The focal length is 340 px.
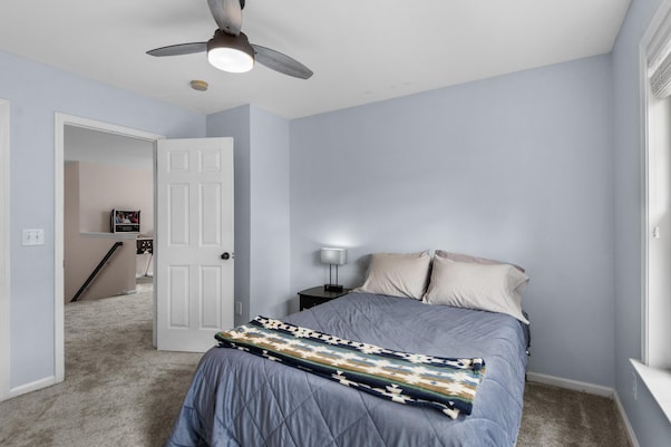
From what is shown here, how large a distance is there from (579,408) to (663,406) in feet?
3.59

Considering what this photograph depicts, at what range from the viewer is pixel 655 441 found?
1.54 m

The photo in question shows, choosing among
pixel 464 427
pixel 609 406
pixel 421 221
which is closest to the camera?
pixel 464 427

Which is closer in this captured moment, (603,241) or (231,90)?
(603,241)

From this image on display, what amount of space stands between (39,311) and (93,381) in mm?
686

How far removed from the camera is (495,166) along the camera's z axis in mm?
2887

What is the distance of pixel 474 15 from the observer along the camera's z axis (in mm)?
2056

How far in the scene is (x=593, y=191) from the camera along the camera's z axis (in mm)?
2501

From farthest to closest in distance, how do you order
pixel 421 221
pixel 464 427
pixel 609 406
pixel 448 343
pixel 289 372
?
pixel 421 221 → pixel 609 406 → pixel 448 343 → pixel 289 372 → pixel 464 427

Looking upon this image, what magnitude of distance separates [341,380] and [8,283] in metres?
2.66

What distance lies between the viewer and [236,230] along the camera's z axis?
12.1 ft

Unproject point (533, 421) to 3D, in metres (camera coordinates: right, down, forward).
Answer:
(1.24, 1.24, 2.15)

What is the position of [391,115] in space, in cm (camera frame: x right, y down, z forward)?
(56, -108, 341)

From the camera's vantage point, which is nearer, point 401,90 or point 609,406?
point 609,406

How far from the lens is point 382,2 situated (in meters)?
1.95

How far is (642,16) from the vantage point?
174 centimetres

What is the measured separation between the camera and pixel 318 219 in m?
3.89

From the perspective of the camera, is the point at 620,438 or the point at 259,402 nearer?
the point at 259,402

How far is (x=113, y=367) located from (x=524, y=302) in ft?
11.6

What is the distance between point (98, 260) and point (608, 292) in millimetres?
6997

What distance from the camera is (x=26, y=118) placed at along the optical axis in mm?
2609

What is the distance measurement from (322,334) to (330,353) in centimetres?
27

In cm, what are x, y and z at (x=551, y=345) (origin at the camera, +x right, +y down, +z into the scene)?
(167, 94, 266)
